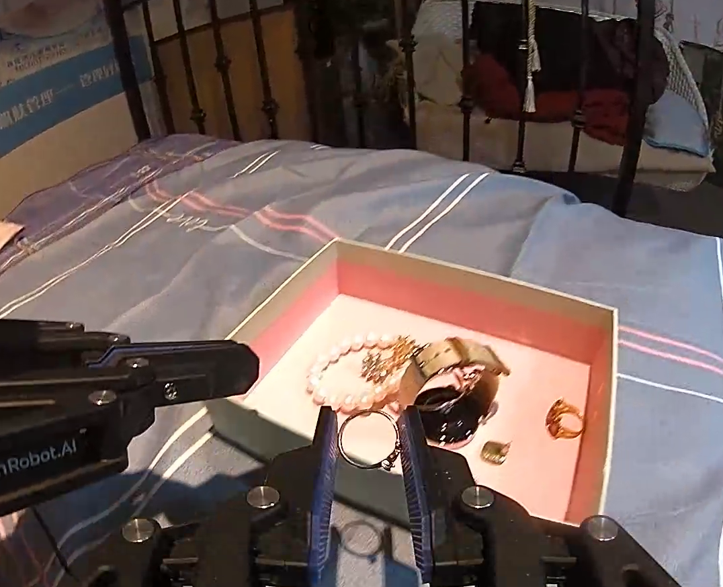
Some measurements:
### Distance of the point at (513, 528) from the lens?
(A) 108 millimetres
(B) 65 millimetres
(C) 179 millimetres
(B) 65 millimetres

### How far into the scene is the point at (627, 106), counting from the camera?
(A) 480 millimetres
(B) 1033 millimetres
(B) 1033 millimetres

### Distance of the point at (451, 399) from the lens?
(A) 219 millimetres
(B) 1045 millimetres
(C) 478 millimetres
(D) 2286 millimetres
(A) 219 millimetres

